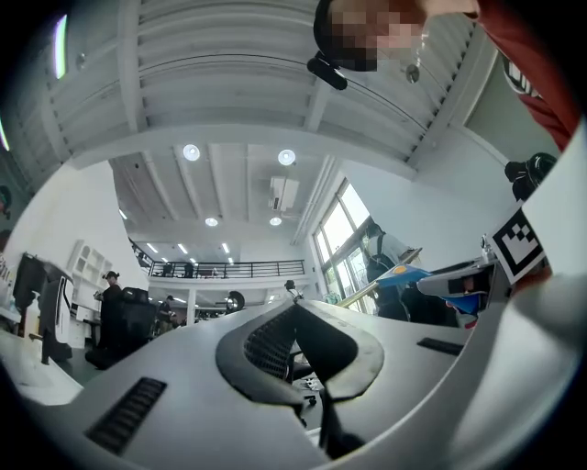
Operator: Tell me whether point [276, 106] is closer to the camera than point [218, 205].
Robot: Yep
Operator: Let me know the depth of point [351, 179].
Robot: Around 380 centimeters
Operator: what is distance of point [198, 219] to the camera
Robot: Around 685 centimeters
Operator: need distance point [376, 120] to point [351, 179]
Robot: Around 252 centimeters
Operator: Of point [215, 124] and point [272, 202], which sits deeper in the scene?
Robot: Point [272, 202]
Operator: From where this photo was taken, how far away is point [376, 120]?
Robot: Around 137 centimeters
